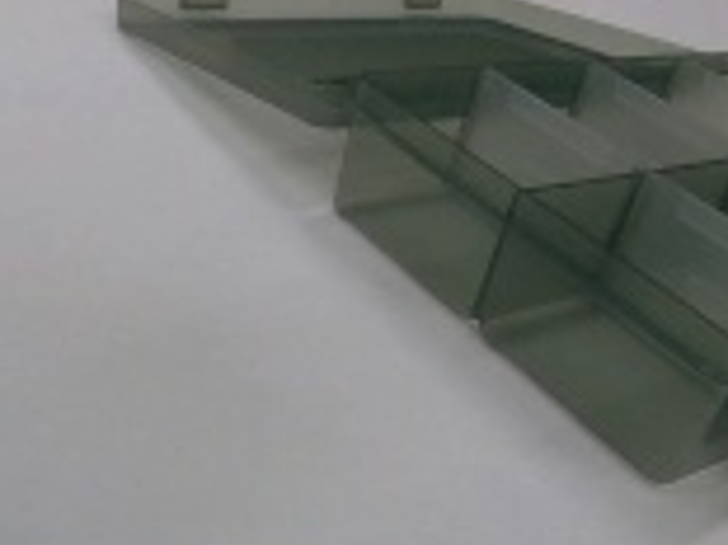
I need to know which is nearer the camera, point (359, 232) or point (129, 429).
point (129, 429)
what depth is point (354, 373) at
Answer in millimeters. Just the number.
236
Find the distance between point (68, 246) and the camera. Answer in millimeters. Just the number.
250
For this image, determine the depth of point (429, 171). Answer in millimeters. Just the number.
261
